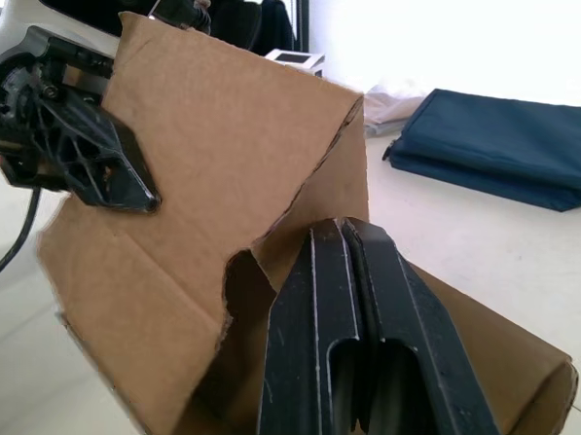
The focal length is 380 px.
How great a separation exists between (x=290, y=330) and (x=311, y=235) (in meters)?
0.027

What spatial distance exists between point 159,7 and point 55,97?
0.210 ft

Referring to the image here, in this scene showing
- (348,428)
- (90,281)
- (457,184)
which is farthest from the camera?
(457,184)

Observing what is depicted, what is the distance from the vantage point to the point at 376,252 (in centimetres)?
7.5

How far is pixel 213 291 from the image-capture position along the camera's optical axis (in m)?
0.093

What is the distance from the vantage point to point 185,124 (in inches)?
4.25

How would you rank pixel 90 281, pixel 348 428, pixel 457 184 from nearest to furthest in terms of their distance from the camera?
pixel 348 428
pixel 90 281
pixel 457 184

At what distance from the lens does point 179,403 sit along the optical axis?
0.093 m

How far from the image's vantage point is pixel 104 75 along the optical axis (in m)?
0.150

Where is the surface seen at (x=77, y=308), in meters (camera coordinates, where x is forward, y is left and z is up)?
(0.123, 0.070, -0.030)

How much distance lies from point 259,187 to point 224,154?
16mm

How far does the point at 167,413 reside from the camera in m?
0.094

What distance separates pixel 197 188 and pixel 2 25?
0.118 meters

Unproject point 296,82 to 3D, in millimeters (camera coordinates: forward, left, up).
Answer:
(90, -1, 32)

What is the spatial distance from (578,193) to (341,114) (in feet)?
1.488

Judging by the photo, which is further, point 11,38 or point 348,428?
point 11,38

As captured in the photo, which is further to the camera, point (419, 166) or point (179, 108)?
point (419, 166)

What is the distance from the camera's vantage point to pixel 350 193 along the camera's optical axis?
10.4cm

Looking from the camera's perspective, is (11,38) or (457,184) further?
(457,184)

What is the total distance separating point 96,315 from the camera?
0.378 ft

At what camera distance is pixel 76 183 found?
4.77 inches

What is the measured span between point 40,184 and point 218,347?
0.114 meters

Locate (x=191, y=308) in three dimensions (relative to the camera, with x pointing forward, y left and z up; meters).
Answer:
(0.096, 0.025, -0.023)
